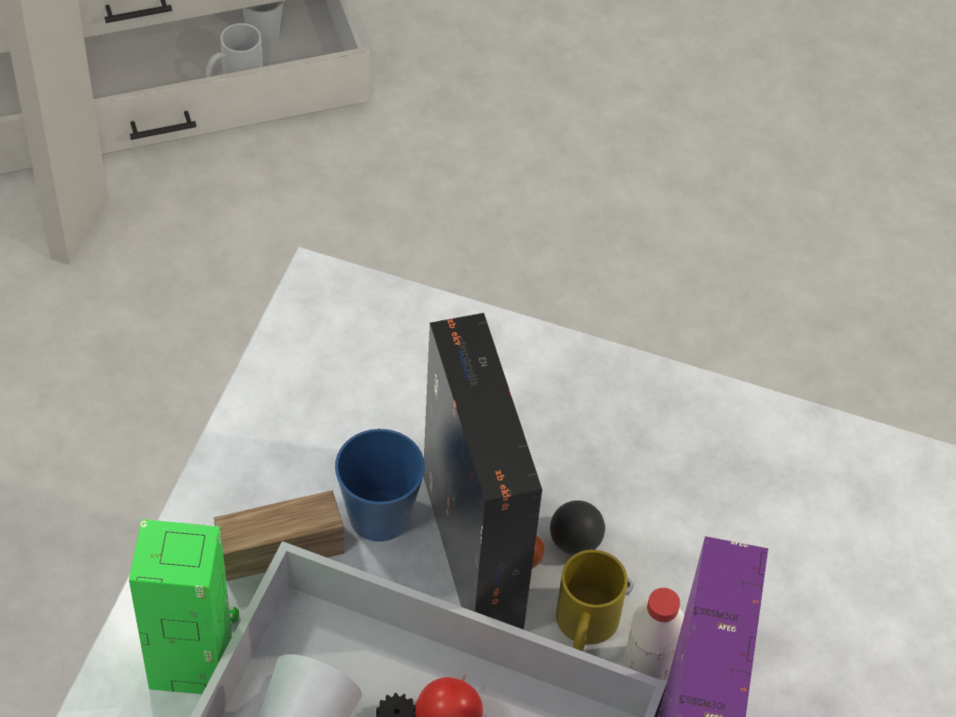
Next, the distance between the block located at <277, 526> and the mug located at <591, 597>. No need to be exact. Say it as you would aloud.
One foot.

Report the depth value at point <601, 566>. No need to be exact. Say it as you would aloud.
Seven feet.

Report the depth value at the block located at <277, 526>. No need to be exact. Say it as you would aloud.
Seven feet.

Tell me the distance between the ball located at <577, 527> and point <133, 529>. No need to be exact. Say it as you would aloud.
Four feet.

